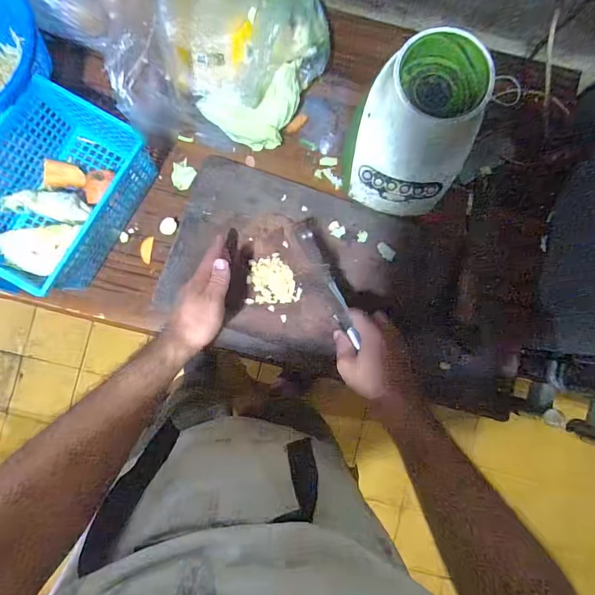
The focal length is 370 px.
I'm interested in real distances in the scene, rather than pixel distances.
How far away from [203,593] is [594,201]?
643mm

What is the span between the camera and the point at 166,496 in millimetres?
284

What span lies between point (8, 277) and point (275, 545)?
0.45 m

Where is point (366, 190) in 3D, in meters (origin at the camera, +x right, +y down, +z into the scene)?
(0.099, -0.152, 0.528)

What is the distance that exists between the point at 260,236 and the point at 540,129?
18.34 inches

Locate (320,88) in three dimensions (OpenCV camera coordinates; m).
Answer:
(0.037, -0.337, 0.597)

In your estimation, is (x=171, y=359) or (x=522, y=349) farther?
(x=522, y=349)

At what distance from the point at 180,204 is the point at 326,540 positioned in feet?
1.61

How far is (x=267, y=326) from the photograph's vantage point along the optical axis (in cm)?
55.5

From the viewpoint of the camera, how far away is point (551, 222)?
0.58m

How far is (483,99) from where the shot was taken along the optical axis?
0.40 metres

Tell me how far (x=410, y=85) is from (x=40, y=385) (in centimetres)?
151.9

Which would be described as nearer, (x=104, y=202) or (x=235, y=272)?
(x=104, y=202)

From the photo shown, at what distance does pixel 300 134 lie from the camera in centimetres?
59.0

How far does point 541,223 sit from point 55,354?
1.51 meters

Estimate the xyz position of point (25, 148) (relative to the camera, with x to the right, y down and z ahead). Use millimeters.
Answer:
(-377, -206, 511)

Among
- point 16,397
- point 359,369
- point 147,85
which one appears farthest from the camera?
point 16,397

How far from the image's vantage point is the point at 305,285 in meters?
0.56

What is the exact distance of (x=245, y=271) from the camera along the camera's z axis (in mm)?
563

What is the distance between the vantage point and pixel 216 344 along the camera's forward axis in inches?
21.50

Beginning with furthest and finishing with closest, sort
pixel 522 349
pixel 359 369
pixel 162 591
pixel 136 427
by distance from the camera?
pixel 522 349, pixel 359 369, pixel 136 427, pixel 162 591

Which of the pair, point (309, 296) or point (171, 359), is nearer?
point (171, 359)

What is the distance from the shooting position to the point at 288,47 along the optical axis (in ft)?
1.70
